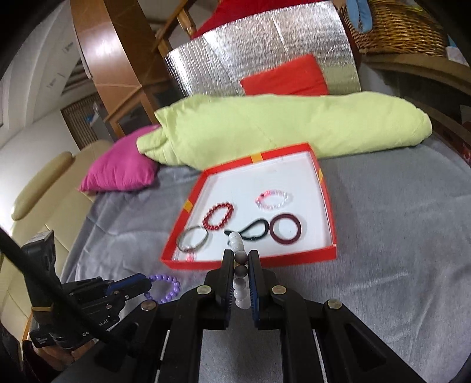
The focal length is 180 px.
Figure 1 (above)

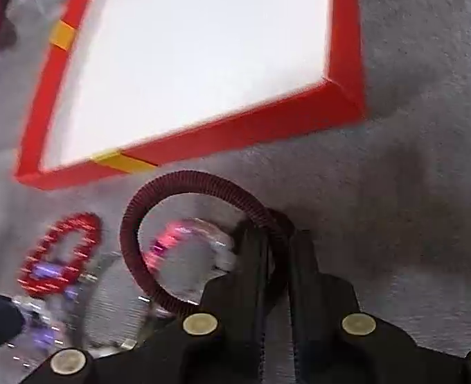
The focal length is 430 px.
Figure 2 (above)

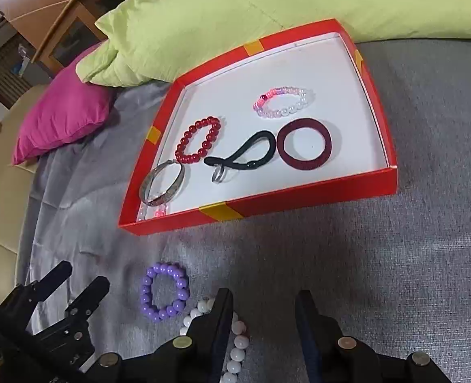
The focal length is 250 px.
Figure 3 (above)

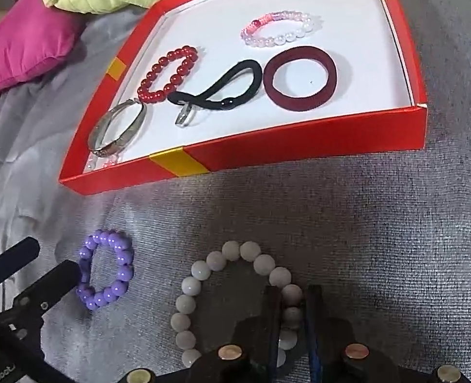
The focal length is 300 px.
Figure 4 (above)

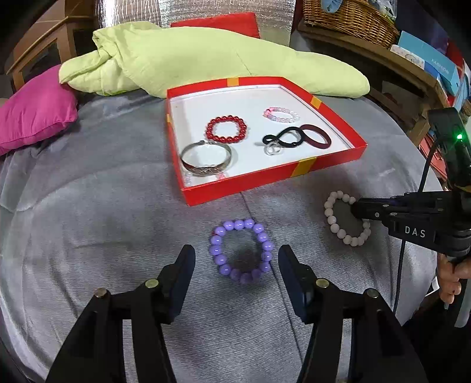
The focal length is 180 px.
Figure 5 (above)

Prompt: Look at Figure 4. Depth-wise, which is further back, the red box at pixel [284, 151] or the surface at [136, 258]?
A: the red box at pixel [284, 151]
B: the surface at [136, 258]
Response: B

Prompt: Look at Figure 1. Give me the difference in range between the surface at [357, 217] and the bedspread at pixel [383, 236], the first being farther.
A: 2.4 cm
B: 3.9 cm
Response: B

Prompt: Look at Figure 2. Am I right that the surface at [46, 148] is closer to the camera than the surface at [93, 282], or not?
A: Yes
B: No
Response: B

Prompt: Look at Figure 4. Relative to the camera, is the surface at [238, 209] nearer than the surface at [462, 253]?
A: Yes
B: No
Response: B

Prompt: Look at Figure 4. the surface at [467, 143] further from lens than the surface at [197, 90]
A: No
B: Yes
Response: A

